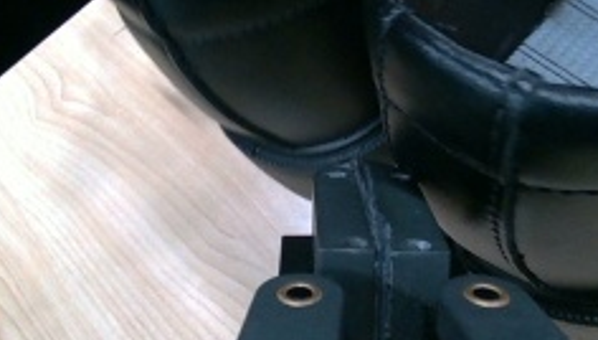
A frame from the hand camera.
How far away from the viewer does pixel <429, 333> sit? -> 7.9 cm from the camera.
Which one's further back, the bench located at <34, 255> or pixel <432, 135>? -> The bench located at <34, 255> sits farther back.
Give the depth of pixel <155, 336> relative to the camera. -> It's 28.7 cm away.
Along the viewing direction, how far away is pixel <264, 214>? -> Close to 30.7 cm.
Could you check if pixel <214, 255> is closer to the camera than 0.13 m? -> no
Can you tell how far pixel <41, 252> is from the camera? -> Roughly 35.0 cm.
